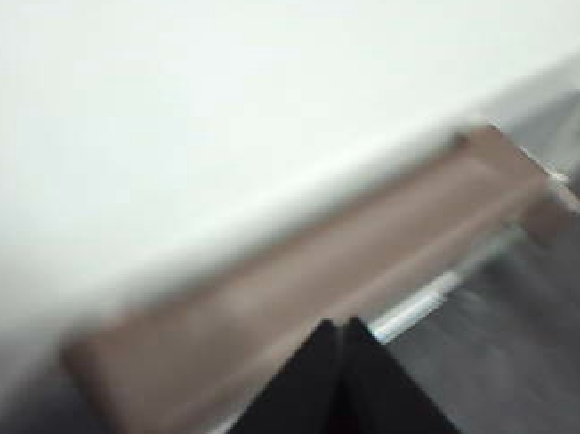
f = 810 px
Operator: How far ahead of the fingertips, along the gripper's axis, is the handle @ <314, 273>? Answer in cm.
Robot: 6 centimeters
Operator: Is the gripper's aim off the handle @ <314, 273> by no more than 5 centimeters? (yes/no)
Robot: yes
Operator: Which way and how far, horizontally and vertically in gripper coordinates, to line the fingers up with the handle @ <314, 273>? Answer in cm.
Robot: left: 1 centimeter, down: 2 centimeters
